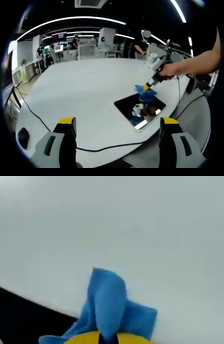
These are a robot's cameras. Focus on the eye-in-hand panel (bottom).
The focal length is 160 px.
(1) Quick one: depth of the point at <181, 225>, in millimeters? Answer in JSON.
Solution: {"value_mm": 163}
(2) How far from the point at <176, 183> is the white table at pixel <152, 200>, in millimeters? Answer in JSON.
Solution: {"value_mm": 54}
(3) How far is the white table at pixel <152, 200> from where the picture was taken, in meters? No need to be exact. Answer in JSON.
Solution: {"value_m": 0.18}
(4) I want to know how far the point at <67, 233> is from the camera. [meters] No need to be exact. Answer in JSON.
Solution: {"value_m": 0.18}
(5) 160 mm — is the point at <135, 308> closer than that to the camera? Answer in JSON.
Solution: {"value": true}
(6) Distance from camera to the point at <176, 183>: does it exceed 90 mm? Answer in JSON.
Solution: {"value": true}
